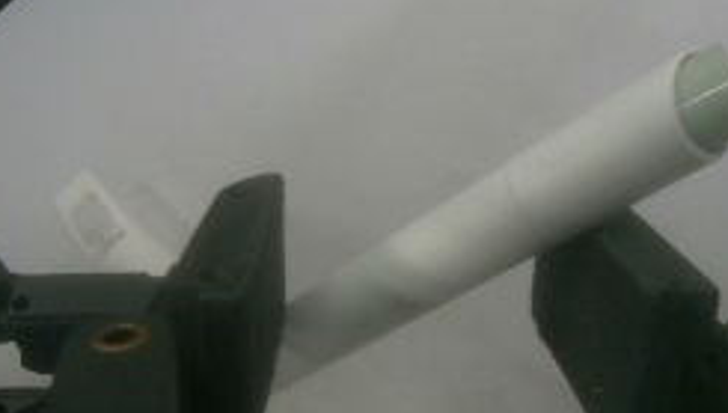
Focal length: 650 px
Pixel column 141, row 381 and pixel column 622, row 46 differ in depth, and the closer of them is pixel column 141, row 381.
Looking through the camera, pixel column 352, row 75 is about 9 in away.
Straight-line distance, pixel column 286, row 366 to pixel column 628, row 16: 6 in.
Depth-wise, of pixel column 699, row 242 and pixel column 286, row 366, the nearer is pixel column 286, row 366.
